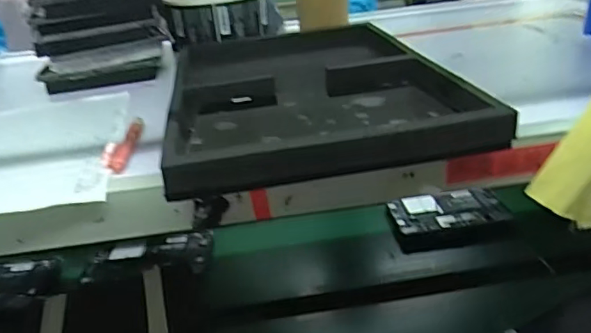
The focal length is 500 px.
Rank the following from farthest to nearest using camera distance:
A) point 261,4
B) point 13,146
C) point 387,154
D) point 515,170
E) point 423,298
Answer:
point 423,298 > point 261,4 > point 13,146 > point 515,170 > point 387,154

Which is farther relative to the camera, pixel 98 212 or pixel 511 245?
pixel 511 245

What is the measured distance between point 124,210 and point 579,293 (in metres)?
0.846

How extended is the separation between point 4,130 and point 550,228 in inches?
39.68

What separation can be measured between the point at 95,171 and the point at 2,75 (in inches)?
29.07

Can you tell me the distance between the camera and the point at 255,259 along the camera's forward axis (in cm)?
126.5

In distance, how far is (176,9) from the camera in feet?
2.820

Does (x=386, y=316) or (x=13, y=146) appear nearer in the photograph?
(x=13, y=146)

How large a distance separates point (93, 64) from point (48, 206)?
382mm

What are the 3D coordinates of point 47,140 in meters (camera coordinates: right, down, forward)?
(-0.288, -0.030, 0.582)

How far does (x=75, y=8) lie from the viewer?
70.6 cm

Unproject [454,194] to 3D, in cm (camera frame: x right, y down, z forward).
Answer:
(39.6, 7.1, 124.9)

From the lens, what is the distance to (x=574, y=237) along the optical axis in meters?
1.006

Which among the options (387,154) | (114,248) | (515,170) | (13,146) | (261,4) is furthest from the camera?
(114,248)

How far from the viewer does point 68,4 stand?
2.299ft

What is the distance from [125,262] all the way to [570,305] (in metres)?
0.908

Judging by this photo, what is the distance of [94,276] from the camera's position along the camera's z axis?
1.094 metres

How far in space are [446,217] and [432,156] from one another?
30.31 inches

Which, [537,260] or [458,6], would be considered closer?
[537,260]

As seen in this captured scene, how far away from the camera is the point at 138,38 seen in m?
0.775

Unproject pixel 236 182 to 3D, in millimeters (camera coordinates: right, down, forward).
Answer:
(-49, 14, 419)

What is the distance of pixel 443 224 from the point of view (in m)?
1.148

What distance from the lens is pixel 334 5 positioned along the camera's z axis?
882 millimetres
